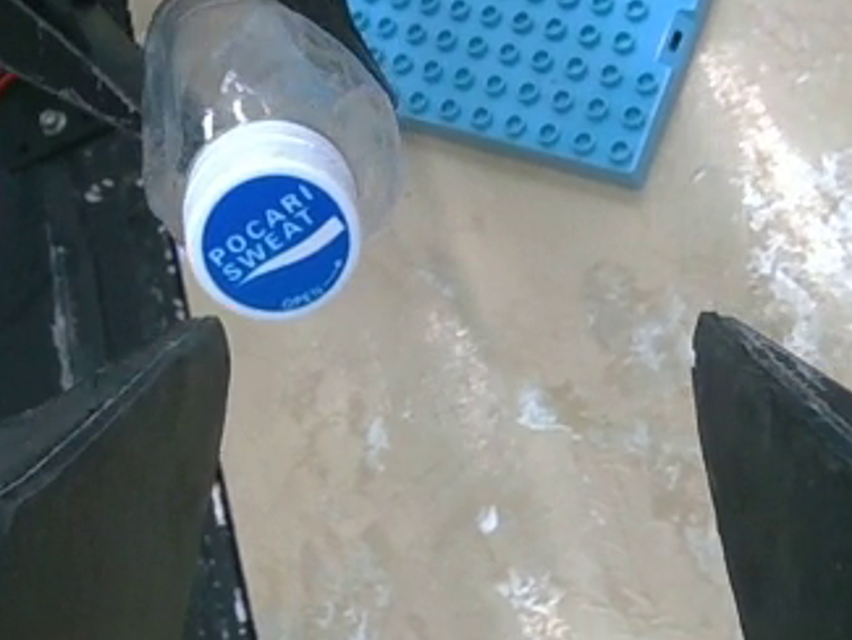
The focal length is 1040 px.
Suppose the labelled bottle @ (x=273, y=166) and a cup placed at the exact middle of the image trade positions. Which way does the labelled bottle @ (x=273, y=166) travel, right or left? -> right
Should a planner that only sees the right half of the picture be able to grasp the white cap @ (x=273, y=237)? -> no
